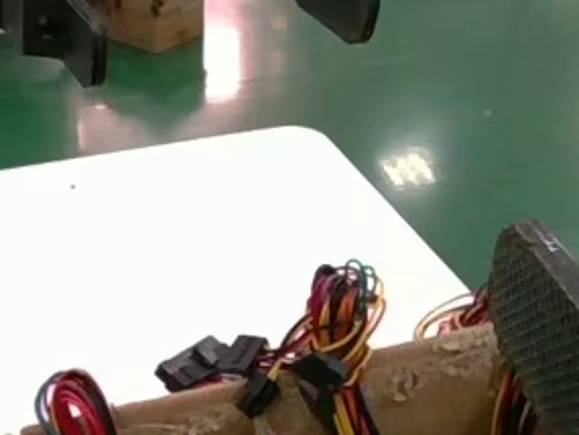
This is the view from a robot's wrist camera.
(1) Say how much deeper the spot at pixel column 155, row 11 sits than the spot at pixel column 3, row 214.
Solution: The spot at pixel column 155, row 11 is 179.1 cm farther back.
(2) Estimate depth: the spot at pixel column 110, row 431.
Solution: Roughly 36.0 cm from the viewpoint.
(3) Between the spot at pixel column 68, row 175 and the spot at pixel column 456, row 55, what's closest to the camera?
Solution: The spot at pixel column 68, row 175 is in front.
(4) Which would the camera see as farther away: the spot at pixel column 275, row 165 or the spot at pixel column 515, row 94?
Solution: Probably the spot at pixel column 515, row 94.
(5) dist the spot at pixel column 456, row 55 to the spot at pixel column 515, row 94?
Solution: 27.4 cm or so.
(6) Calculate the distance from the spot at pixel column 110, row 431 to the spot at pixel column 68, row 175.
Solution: The distance is about 74.3 cm.
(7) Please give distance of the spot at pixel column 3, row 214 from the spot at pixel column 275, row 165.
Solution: It's about 34.1 cm.
